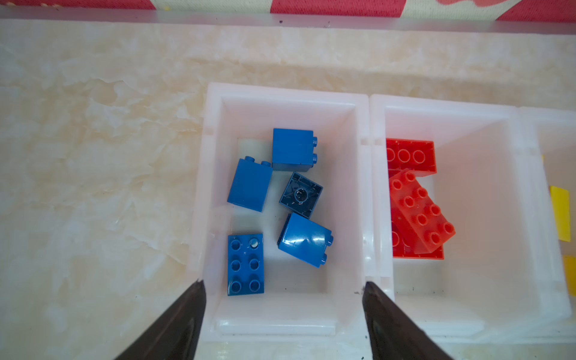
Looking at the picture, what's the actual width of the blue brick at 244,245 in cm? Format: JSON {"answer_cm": 3.0}
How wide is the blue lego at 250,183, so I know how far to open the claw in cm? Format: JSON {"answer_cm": 3.1}
